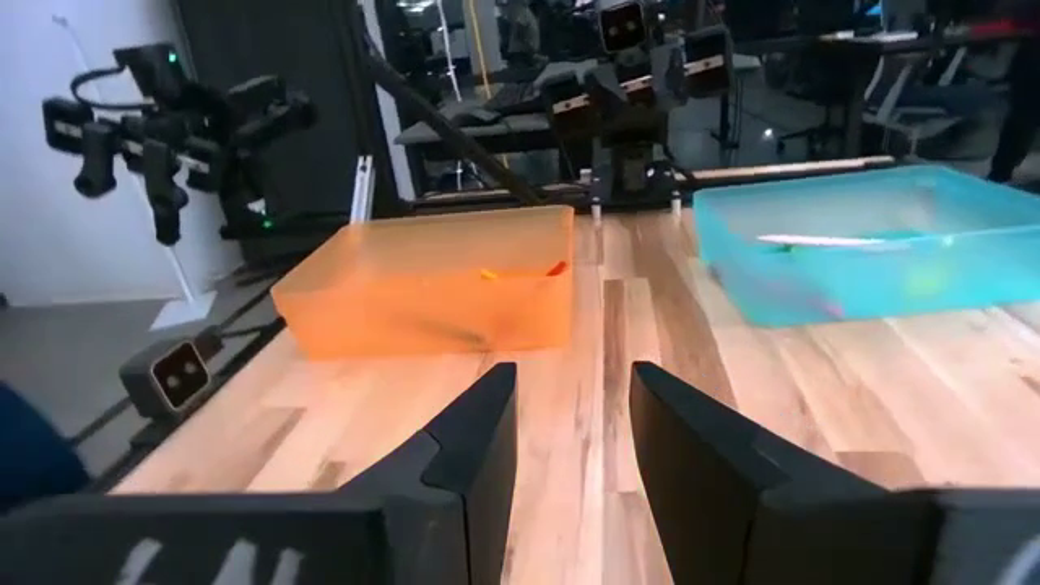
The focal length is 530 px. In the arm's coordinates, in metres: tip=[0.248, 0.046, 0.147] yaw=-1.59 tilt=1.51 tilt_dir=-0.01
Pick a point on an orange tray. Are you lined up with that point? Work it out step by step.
Orange tray: pixel (439, 283)
Where the gripper would land if it went straight down: below the image
Gap right in the image ≈ -0.091 m
Gap up in the image ≈ 0.285 m
Image right, in the arm's axes = (cos(yaw), sin(yaw)) = (cos(-1.59), sin(-1.59)) = (-0.019, -1.000)
Image up, in the arm's axes = (-sin(yaw), cos(yaw)) = (1.000, -0.019)
Move = gap right × image right + gap up × image up = -0.091 × (-0.019, -1.000) + 0.285 × (1.000, -0.019) = (0.287, 0.086) m
New position = tip + move = (0.248, 0.046) + (0.287, 0.086) = (0.535, 0.132) m
Length of the move = √(0.287² + 0.086²) = 0.300 m
Lined up (within 0.02 m)? 0.300 ≥ 0.02, so no
